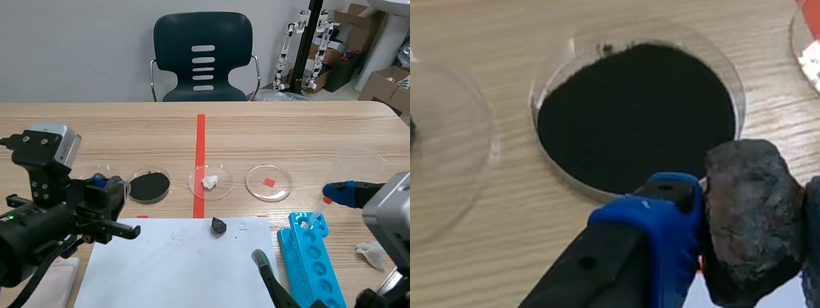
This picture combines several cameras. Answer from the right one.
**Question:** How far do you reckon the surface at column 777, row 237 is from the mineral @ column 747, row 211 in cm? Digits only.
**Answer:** 0.9

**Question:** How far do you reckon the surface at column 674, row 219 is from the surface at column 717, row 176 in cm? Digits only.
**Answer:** 2.2

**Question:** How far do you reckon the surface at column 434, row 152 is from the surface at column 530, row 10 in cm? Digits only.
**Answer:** 8.2

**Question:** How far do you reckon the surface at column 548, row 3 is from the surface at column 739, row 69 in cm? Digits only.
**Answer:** 9.4

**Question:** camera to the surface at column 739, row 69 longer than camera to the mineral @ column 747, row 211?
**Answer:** Yes

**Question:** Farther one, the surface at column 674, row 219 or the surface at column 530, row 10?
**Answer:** surface at column 530, row 10

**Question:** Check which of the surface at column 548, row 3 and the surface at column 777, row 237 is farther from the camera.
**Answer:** surface at column 548, row 3

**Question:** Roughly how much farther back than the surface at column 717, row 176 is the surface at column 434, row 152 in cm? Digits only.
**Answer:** 12.3

